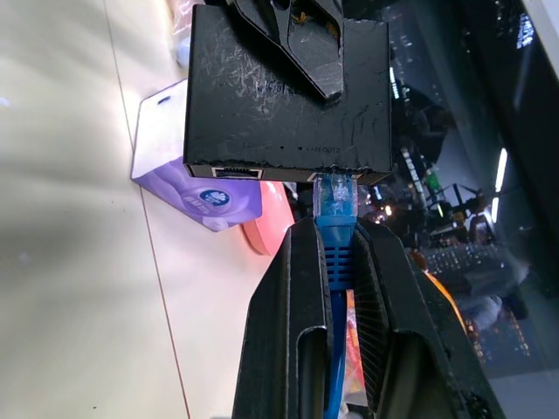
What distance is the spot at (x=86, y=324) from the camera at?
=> 21.0 cm.
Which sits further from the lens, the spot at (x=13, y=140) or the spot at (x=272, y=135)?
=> The spot at (x=13, y=140).
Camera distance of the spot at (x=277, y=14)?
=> 9.5 cm.
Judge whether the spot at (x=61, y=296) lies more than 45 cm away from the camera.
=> No.
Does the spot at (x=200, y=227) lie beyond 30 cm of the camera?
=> Yes.
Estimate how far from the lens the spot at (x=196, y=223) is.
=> 38.3 cm.
